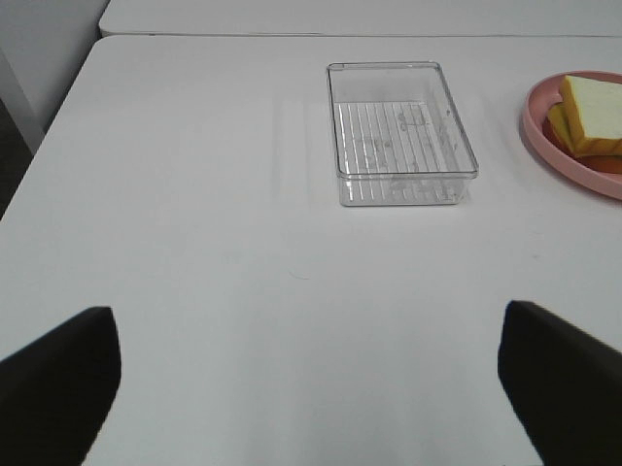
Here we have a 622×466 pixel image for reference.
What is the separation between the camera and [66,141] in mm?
535

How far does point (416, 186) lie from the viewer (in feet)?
1.516

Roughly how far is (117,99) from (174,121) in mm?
87

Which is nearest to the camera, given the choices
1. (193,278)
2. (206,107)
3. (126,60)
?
(193,278)

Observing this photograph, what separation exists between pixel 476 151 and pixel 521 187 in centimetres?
6.4

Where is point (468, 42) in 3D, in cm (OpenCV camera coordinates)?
(22.8, -24.2, 68.9)

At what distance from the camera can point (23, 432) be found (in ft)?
0.271

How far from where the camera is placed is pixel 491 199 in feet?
1.606

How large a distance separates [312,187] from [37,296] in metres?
0.265

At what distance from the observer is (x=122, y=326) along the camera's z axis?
1.268ft

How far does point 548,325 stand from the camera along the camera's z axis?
103mm

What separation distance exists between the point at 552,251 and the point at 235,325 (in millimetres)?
294

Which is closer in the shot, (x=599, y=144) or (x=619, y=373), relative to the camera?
(x=619, y=373)

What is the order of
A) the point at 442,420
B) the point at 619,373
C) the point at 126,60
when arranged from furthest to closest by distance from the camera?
the point at 126,60 → the point at 442,420 → the point at 619,373

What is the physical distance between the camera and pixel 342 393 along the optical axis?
0.353 metres

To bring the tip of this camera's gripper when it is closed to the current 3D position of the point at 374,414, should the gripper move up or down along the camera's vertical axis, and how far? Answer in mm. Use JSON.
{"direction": "down", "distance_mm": 113}

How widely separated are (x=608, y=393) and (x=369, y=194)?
0.392 m

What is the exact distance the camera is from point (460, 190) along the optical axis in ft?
1.539

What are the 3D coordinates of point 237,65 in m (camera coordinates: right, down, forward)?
(-0.096, -0.195, 0.642)

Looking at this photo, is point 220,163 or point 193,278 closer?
point 193,278

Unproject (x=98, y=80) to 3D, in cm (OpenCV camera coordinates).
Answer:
(-26.7, -16.7, 61.3)

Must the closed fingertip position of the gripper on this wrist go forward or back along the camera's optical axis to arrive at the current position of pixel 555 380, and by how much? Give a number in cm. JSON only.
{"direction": "back", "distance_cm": 2.2}

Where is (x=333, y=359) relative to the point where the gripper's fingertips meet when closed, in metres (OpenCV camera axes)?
(0.019, 0.083, 0.250)

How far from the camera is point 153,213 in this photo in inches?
18.38

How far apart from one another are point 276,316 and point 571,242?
285mm

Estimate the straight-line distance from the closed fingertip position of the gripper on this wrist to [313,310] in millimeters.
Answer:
283

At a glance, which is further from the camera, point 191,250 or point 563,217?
point 563,217
